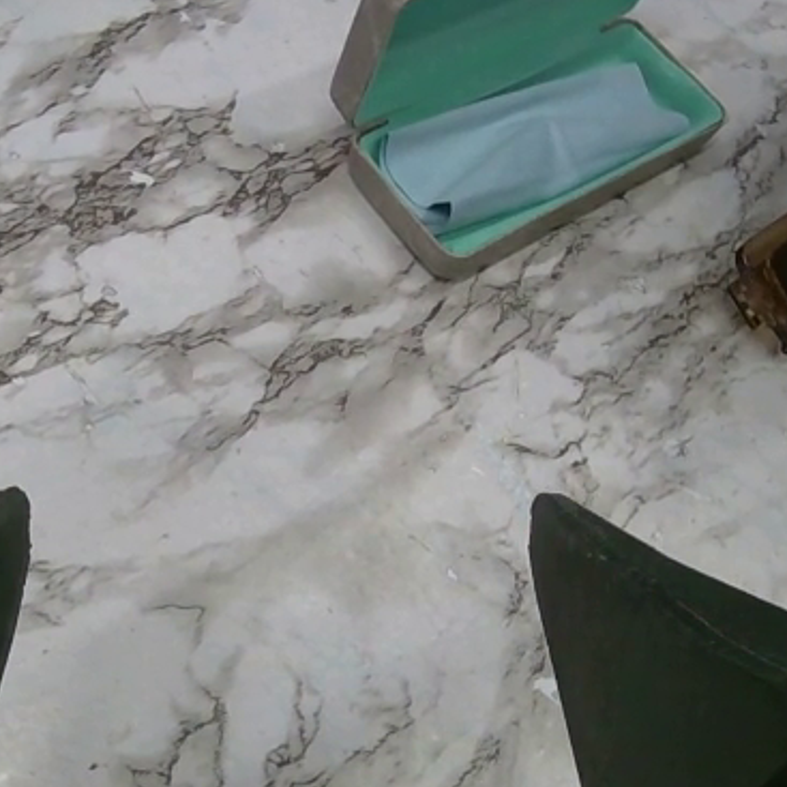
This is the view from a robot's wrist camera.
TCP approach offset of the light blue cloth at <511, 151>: 21cm
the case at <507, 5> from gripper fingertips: 23cm
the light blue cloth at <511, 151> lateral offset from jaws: right by 8cm
